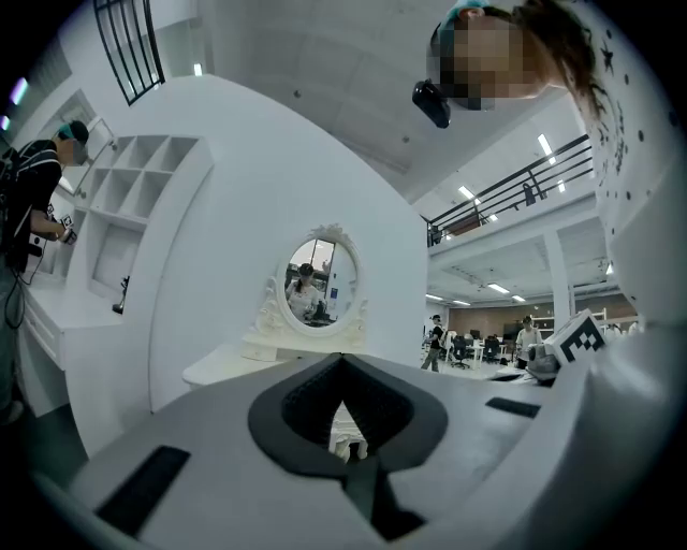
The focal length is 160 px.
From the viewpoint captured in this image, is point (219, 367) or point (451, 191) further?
point (451, 191)

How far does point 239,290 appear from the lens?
827 mm

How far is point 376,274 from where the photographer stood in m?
1.136

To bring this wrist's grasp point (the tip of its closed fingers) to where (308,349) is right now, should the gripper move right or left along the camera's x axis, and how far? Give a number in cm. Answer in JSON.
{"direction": "left", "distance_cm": 17.9}

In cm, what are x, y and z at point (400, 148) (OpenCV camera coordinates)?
(166.5, -363.5, 379.7)

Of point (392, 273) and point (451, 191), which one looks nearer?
point (392, 273)

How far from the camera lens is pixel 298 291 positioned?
942mm

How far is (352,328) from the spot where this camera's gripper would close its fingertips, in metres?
0.908

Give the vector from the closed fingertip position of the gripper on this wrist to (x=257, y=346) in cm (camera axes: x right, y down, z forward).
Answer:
(-40.5, 27.5, 56.2)

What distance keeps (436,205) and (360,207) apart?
542.3 cm

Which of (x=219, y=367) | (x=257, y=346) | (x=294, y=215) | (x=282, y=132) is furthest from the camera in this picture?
(x=282, y=132)

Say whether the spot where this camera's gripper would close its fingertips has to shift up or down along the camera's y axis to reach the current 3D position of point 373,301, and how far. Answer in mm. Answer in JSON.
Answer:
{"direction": "down", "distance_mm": 120}

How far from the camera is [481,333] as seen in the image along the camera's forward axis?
5.206m

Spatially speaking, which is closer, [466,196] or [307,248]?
[307,248]

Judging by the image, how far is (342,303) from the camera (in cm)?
103.3

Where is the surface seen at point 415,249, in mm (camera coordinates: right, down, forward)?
(642, -230, 1342)

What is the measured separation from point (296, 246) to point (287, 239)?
0.091 meters

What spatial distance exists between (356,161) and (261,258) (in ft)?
3.888

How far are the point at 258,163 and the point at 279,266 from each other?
826mm

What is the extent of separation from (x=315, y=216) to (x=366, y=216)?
15.92 inches

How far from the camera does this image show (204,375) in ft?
1.275

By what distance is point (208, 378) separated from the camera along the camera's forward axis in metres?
0.382

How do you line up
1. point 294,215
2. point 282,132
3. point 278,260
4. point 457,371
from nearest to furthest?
point 278,260, point 294,215, point 282,132, point 457,371

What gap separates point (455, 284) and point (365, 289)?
483.2 centimetres

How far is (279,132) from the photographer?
3.564ft

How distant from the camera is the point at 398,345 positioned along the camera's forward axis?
43.58 inches

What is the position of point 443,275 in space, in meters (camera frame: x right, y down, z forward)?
(2.858, -0.012, 4.157)
